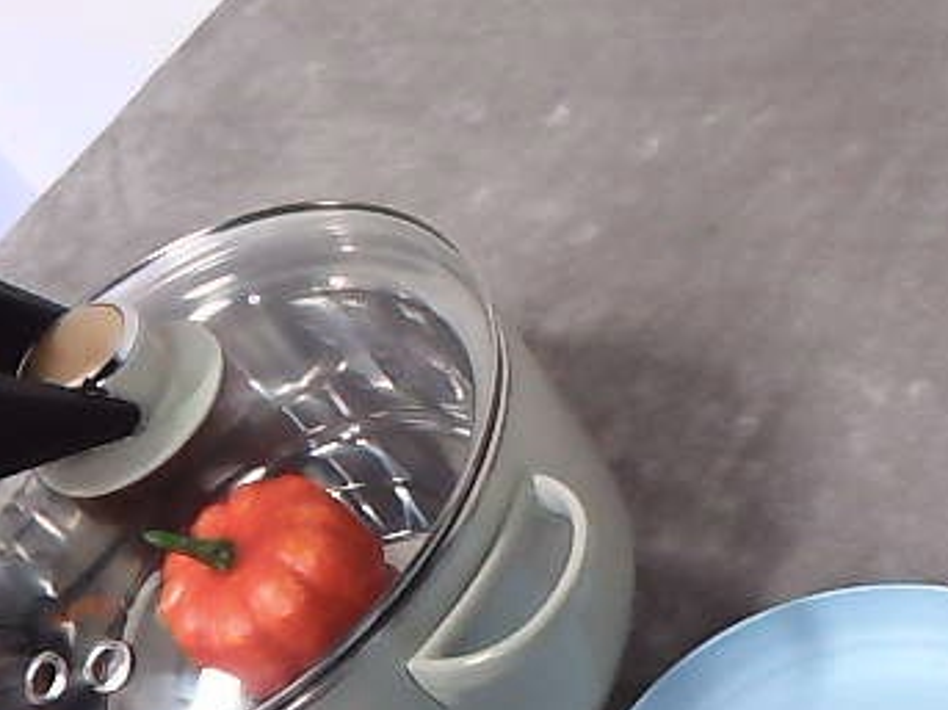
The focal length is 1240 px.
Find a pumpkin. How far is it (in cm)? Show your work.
Location: (272, 578)
Edge pixels: (169, 634), (368, 531)
Size in the image = sqrt((368 - 169)^2 + (634 - 531)^2) = 224 px
Real size ≈ 7.6 cm
Depth = focal length * real size / size in the image = 1240 * 7.6 / 224 = 42.1 cm
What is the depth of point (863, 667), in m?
0.419
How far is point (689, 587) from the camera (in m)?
0.478
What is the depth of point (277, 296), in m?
0.492
